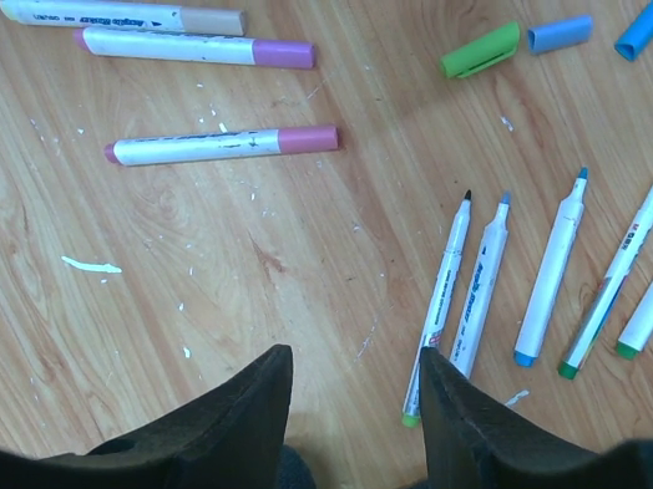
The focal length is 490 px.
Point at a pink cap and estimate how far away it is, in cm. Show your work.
Position in the image: (272, 52)
Edge pixels: (253, 52), (314, 55)
Apparent size = √((314 - 253)² + (55 - 52)²) = 61 px
Physical size ≈ 3.1 cm
Depth = focal length × physical size / apparent size = 490 × 3.1 / 61 = 24.9 cm
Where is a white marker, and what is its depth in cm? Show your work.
Position in the image: (571, 208)
Edge pixels: (522, 364), (583, 168)
Apparent size = √((583 - 522)² + (364 - 168)²) = 205 px
Physical size ≈ 11.1 cm
Depth = focal length × physical size / apparent size = 490 × 11.1 / 205 = 26.5 cm
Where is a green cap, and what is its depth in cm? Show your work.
Position in the image: (496, 46)
Edge pixels: (443, 73), (518, 35)
Apparent size = √((518 - 443)² + (73 - 35)²) = 84 px
Physical size ≈ 4.2 cm
Depth = focal length × physical size / apparent size = 490 × 4.2 / 84 = 24.5 cm
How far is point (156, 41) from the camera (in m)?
0.246
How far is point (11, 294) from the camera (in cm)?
27.2
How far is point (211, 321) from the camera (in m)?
0.274
